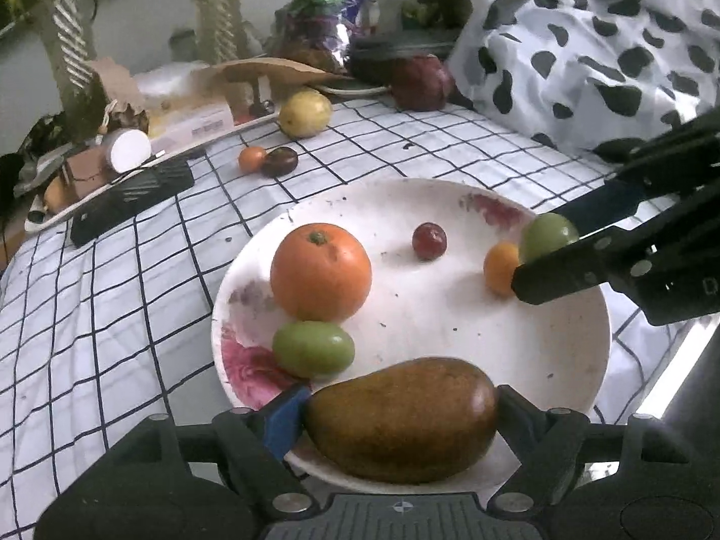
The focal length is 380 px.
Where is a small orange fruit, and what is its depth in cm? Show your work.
Location: (500, 267)
Edge pixels: (496, 296), (505, 241)
Apparent size = sqrt((505 - 496)**2 + (296 - 241)**2) = 56 px
Physical size ~ 3.2 cm
Distance from the camera = focal length * physical size / apparent size = 380 * 3.2 / 56 = 21.7 cm
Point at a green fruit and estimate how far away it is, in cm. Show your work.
Location: (314, 348)
Edge pixels: (272, 351), (354, 351)
Apparent size = 354 - 272 = 82 px
Physical size ~ 3.8 cm
Distance from the camera = focal length * physical size / apparent size = 380 * 3.8 / 82 = 17.6 cm
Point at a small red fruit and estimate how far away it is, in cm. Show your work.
Location: (429, 241)
Edge pixels: (423, 223), (435, 259)
Apparent size = sqrt((435 - 423)**2 + (259 - 223)**2) = 38 px
Physical size ~ 2.4 cm
Distance from the camera = focal length * physical size / apparent size = 380 * 2.4 / 38 = 24.0 cm
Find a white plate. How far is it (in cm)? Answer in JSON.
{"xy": [557, 352], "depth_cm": 18.1}
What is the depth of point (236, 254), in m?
0.248
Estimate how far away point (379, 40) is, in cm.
43.4
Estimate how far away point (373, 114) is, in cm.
41.6
